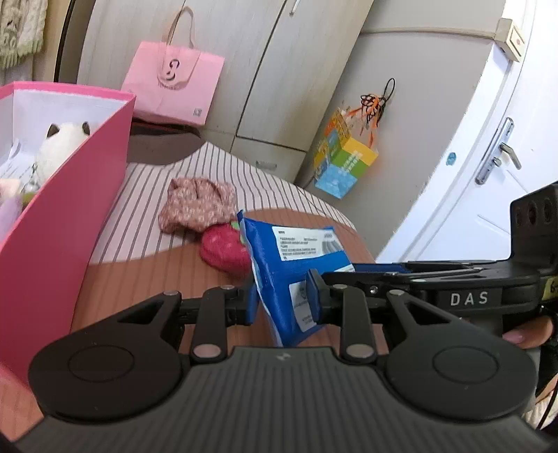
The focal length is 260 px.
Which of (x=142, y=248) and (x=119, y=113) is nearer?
(x=119, y=113)

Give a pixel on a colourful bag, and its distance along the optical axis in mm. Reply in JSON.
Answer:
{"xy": [344, 163], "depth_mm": 737}

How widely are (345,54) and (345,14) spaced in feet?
0.602

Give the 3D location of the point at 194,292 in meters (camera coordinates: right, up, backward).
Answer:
(-0.075, -0.067, -0.209)

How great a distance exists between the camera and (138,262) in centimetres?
20.7

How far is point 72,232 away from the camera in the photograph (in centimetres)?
13.2

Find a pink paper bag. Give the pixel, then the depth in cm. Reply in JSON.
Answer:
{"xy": [173, 91], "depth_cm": 71.8}

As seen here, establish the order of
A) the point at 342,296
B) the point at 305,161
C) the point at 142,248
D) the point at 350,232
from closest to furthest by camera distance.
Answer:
the point at 342,296, the point at 142,248, the point at 350,232, the point at 305,161

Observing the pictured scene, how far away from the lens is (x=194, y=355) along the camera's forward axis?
0.183ft

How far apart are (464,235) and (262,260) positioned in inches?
32.34

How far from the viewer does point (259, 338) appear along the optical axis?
7.72 inches

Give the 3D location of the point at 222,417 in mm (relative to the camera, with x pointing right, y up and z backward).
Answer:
(-11, -38, -37)

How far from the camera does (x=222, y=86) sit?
87.9 cm

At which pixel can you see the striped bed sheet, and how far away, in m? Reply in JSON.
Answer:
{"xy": [146, 227], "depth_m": 0.246}

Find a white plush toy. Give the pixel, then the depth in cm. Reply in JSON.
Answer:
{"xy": [62, 146], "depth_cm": 18.5}

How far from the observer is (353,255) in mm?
357

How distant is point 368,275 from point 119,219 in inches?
9.52

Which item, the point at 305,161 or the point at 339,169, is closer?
the point at 339,169

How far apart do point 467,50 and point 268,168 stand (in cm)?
93.3

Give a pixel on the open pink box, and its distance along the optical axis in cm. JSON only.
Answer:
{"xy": [62, 194], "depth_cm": 10.9}

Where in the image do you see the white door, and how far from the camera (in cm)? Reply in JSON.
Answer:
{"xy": [488, 174], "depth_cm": 55.6}

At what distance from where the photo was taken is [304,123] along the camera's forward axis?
3.546 ft

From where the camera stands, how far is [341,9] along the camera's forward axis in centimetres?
78.8
